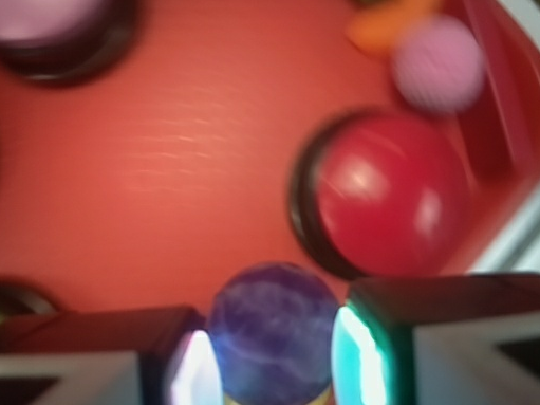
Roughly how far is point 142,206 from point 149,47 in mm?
81

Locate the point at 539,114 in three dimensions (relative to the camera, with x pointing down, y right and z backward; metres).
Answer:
(-0.050, 0.151, -0.184)

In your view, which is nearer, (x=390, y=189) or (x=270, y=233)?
(x=390, y=189)

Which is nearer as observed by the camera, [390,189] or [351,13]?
[390,189]

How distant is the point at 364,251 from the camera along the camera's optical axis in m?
0.149

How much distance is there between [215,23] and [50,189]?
11.7cm

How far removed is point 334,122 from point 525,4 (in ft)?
0.556

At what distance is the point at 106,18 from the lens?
156mm

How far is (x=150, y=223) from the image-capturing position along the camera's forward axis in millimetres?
172

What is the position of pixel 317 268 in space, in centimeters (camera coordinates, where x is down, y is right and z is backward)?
(3.4, 2.4, -17.8)

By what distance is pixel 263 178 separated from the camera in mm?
177

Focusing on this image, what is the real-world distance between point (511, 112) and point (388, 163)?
7.7 cm

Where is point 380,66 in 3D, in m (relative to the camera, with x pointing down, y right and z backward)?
(-0.073, 0.059, -0.184)

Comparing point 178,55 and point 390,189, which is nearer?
point 390,189

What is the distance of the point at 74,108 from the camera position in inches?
6.73

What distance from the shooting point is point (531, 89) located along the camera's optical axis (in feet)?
0.608

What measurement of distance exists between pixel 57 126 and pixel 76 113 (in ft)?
0.037

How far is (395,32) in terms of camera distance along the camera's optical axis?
17.7cm

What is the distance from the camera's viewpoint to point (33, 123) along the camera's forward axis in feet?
0.555

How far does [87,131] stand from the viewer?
171 mm

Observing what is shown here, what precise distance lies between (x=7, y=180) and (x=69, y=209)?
3.5cm
